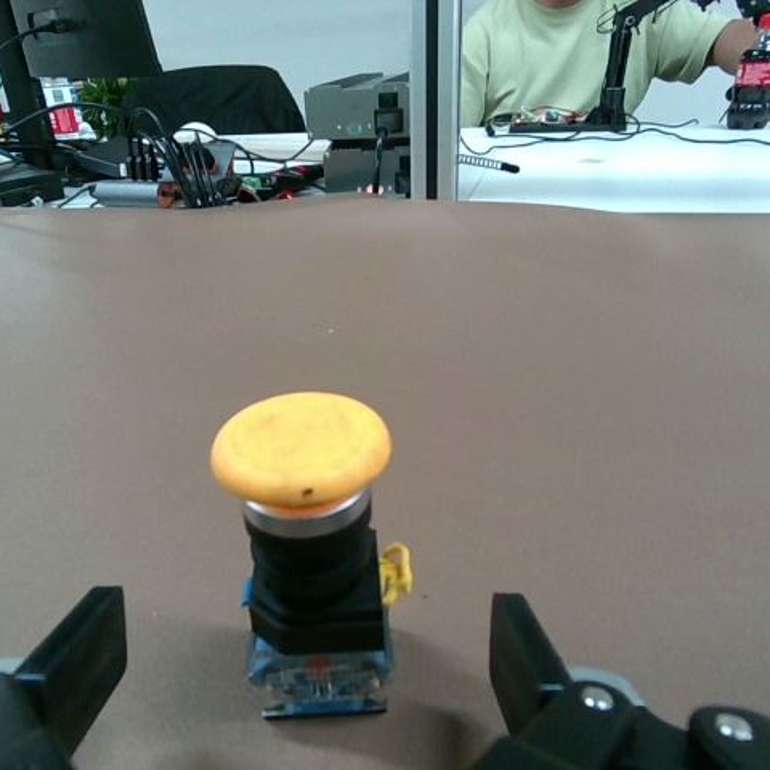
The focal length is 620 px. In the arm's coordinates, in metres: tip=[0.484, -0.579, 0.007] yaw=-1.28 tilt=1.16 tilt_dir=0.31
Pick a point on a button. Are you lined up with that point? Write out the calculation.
Button: at (302, 453)
Going straight down, the gripper lands at: (309, 627)
Gap right in the image: about 0.006 m
Gap up in the image: about -0.009 m, ignoring height (the point only appears above the landing spot because of the viewpoint)
Image right, in the arm's axes = (cos(yaw), sin(yaw)) = (cos(-1.28), sin(-1.28)) = (0.287, -0.958)
Image up, in the arm's axes = (-sin(yaw), cos(yaw)) = (0.958, 0.287)
Move = gap right * image right + gap up * image up = 0.006 * (0.287, -0.958) + (-0.009) * (0.958, 0.287) = (-0.007, -0.008) m
Target = tip + move = (0.484, -0.579) + (-0.007, -0.008) = (0.477, -0.587) m
Length of the move = sqrt((-0.007)^2 + (-0.008)^2) = 0.011 m
Lined up (within 0.02 m)? 0.011 < 0.02, so yes
